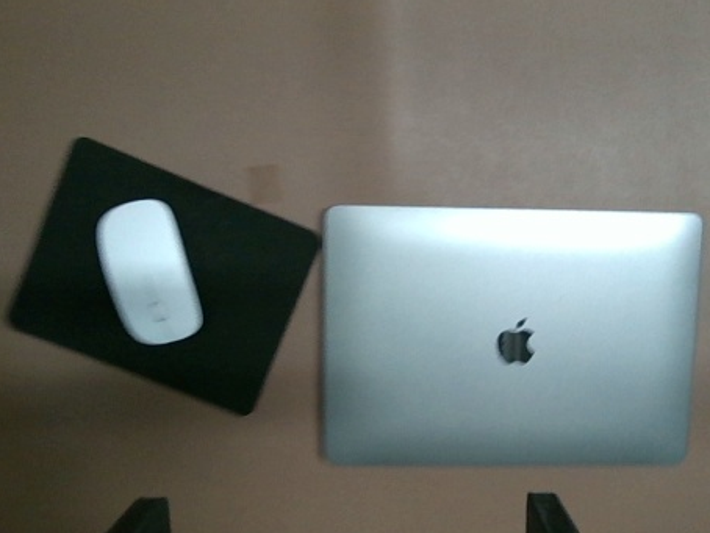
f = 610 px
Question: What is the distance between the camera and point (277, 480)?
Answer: Point (277, 480) sits about 20 in away.

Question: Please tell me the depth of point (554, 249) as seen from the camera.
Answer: Point (554, 249) sits about 19 in away.

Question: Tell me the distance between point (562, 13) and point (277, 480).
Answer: roughly 17 in

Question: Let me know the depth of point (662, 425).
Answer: Looks like 19 in.

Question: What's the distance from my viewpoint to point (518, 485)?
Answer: Somewhere near 20 in.

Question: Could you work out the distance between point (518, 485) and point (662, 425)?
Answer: 5 in or so.

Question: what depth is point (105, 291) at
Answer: 19 in from the camera.

